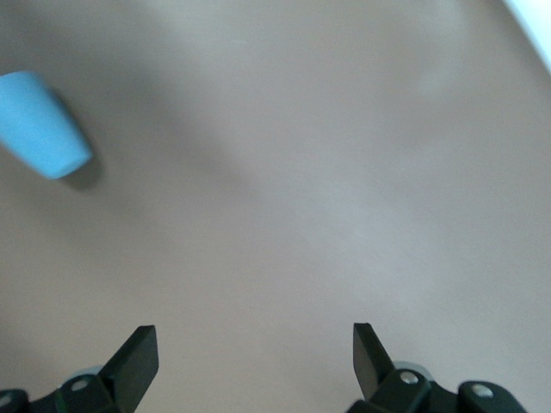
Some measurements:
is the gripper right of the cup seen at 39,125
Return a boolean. True
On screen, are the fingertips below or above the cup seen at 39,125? Below.
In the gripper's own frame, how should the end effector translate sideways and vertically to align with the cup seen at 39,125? 24.4 cm left and 12.6 cm up.
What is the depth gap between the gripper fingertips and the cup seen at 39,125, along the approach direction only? About 21.0 cm.
